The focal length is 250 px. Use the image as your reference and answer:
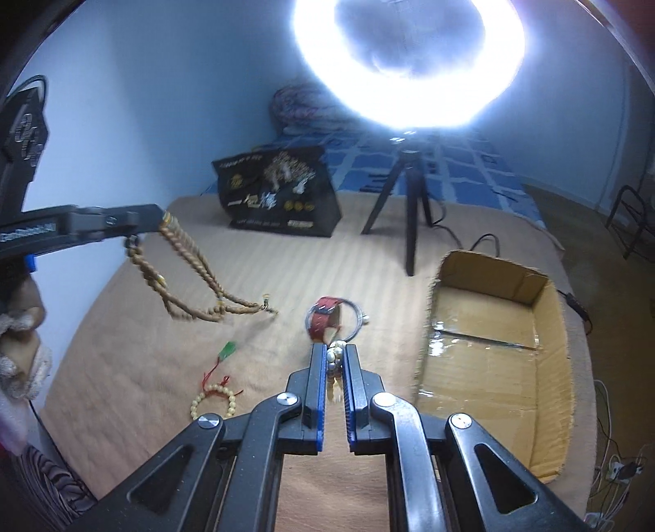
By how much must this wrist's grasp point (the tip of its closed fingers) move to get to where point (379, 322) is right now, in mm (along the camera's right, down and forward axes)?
(61, 11, 181)

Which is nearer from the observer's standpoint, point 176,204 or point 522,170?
point 176,204

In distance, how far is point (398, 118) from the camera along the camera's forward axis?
251 mm

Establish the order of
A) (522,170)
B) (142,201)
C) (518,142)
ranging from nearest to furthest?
(142,201), (518,142), (522,170)

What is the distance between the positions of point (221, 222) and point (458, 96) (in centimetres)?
51.0

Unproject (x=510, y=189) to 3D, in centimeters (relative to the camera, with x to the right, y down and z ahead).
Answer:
(51.0, -26.7, 53.8)

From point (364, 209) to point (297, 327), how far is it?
0.28 m

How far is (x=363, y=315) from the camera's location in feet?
1.05

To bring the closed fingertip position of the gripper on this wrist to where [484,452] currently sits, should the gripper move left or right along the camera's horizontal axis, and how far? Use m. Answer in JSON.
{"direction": "right", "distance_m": 0.044}

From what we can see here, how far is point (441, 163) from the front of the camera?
0.66 m

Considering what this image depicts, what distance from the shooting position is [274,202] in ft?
1.42

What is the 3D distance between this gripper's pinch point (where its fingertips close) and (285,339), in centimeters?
19.1

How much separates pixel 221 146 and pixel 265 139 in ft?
0.97

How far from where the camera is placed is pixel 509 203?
48.7cm

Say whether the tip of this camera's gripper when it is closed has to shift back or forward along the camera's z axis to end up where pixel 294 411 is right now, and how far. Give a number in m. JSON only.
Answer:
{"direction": "back", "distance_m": 0.055}

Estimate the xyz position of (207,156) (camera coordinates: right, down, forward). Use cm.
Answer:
(-41.5, -43.3, 70.4)

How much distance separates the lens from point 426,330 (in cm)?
24.1

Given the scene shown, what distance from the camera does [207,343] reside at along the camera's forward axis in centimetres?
31.5

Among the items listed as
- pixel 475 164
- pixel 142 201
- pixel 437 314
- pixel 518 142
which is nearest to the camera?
pixel 437 314

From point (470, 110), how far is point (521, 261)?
0.906 feet

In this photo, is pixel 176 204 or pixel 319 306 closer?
pixel 319 306

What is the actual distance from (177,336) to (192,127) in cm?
67.1

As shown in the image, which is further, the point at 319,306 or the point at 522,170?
the point at 522,170

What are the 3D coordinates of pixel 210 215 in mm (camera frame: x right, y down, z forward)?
(-292, -168, 550)

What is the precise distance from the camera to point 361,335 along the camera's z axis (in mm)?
302

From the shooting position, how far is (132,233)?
4.57 inches

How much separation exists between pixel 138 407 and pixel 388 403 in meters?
0.37
